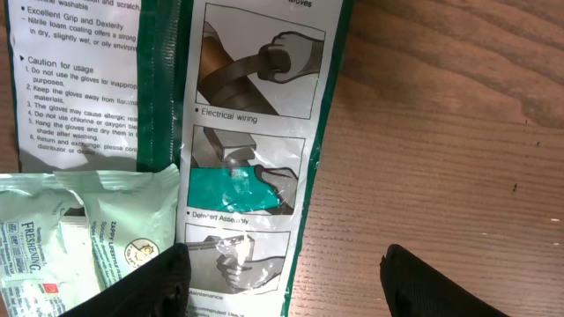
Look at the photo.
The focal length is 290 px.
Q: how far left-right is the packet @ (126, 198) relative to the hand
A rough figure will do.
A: Best guess: 6 centimeters to the left.
